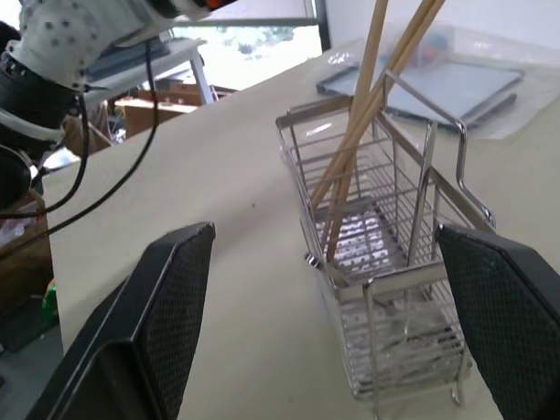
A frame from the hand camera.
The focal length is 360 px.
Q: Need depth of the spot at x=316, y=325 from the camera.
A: 30.8 centimeters
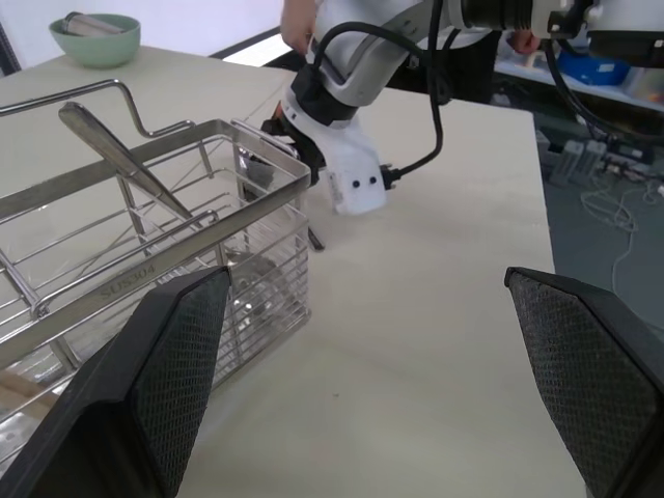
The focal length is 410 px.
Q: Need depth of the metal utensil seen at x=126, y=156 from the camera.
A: 21.6 centimeters
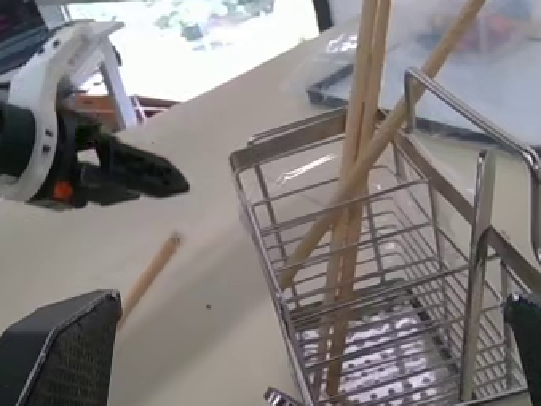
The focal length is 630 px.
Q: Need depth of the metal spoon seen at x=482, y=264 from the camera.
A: 21.8 centimeters
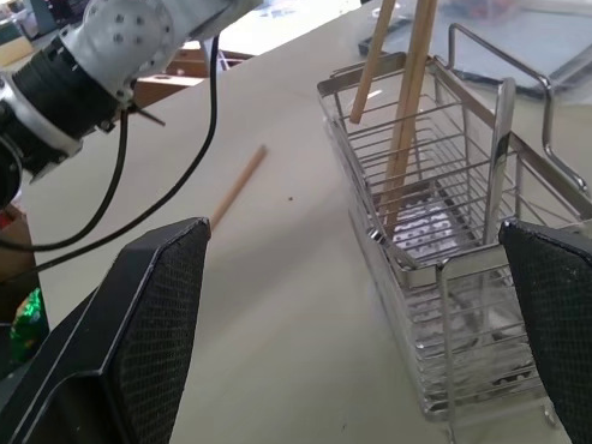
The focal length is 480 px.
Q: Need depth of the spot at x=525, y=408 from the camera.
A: 27.1 centimeters
